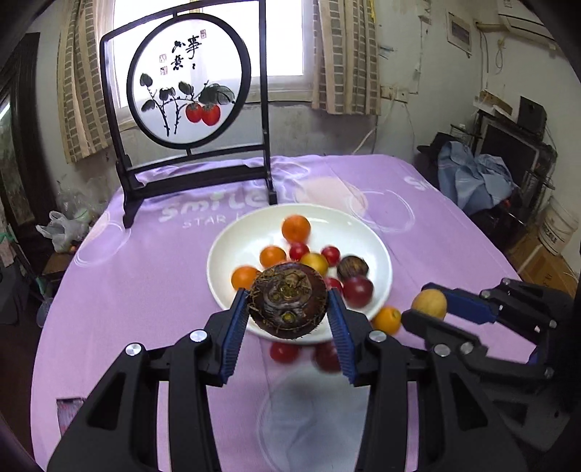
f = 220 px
Say how much deeper the white bowl near [378, 254] sits than the dark plum near [358, 289]. Round it.
=> 7 centimeters
In this picture, how far from the camera is the point at [311, 148]? Round it.
=> 112 centimeters
Taking the point at [340, 317] as the closer one, how much farther is the point at [373, 263]? Round it.
=> 22 centimeters
